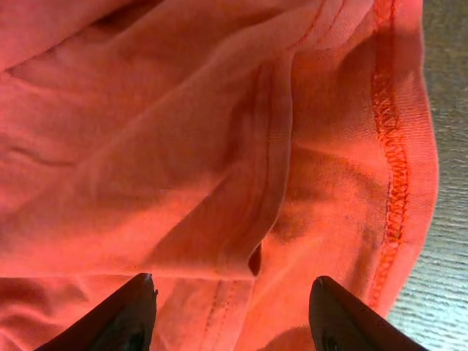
To bring the jaws onto the stitched hem at (x=391, y=127) vertically in the wrist view, the gripper should travel 3.9 cm up.
The axial distance from the jaws to the stitched hem at (x=391, y=127) is 4.1 cm.
For the fingers to line up with the stitched hem at (x=391, y=127), the hand should shift 5.9 cm to the right.
